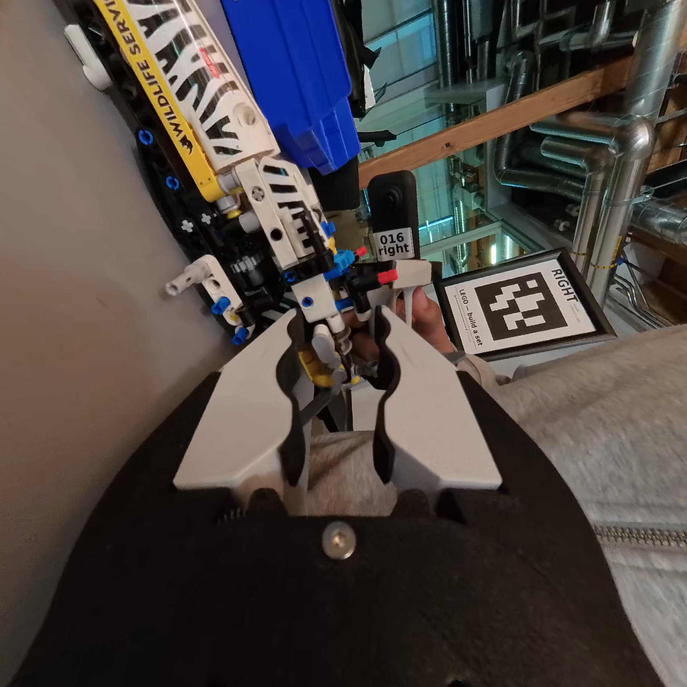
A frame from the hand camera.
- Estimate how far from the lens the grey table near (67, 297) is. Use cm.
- Depth: 8.0 cm.
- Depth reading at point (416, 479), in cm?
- About 6.8 cm.
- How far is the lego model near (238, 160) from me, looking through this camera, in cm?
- Depth: 11.4 cm.
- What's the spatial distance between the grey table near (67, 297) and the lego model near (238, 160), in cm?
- Around 7.7 cm, point to point.
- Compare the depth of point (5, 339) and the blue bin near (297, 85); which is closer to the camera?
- Point (5, 339) is the nearer one.
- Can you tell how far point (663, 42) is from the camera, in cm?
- The depth is 170.9 cm.
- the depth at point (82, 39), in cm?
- Point (82, 39) sits about 10.2 cm away.
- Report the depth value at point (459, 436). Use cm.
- Around 7.3 cm.
